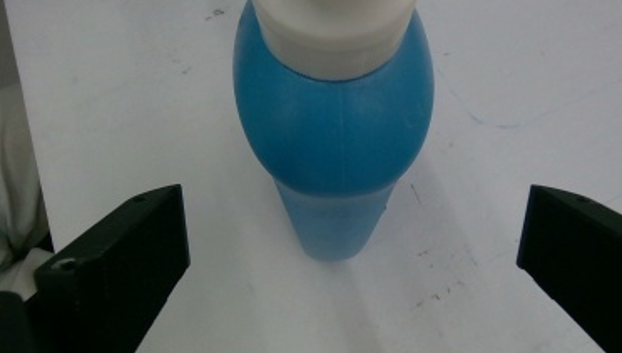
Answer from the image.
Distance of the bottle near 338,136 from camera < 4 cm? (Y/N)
N.
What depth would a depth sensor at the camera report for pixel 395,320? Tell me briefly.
22.1 cm or so.
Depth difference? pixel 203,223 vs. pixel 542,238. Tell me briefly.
15.7 cm more distance.
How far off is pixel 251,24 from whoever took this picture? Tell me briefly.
I'd say 8.4 cm.
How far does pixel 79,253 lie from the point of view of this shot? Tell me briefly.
Maybe 6.6 cm.
